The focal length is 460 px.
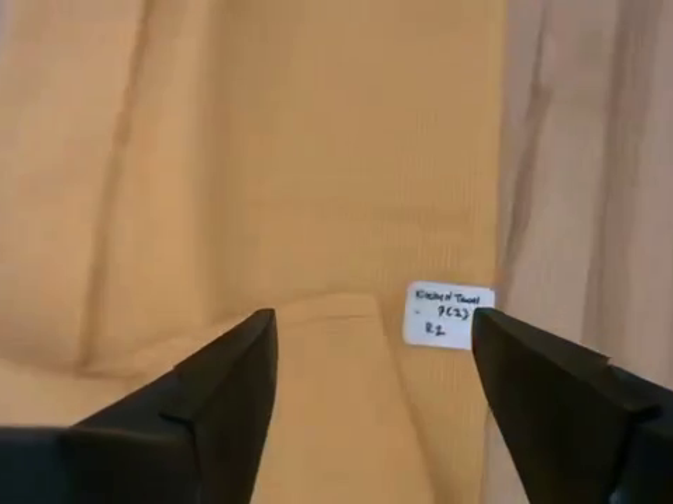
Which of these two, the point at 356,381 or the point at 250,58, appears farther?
the point at 250,58

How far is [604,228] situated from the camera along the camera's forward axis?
0.870ft

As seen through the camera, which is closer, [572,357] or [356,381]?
[572,357]

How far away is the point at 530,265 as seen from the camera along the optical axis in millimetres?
261

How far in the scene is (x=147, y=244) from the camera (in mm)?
274

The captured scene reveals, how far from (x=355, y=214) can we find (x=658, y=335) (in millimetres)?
181

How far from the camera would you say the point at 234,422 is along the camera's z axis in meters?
0.075

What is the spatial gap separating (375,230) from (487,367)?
0.176m

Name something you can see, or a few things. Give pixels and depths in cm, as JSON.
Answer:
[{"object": "white label", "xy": [449, 315], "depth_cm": 25.6}]

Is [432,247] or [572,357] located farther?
[432,247]

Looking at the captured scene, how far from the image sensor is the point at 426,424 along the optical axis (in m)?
0.243

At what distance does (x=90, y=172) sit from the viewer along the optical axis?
0.940 ft

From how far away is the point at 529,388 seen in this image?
3.17 inches

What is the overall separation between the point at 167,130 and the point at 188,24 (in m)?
0.081

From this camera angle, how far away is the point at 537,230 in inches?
10.47

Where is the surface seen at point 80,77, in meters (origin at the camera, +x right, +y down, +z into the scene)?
(-0.174, -0.118, 0.304)

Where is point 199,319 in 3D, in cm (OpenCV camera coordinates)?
(-7.9, 3.9, 26.1)
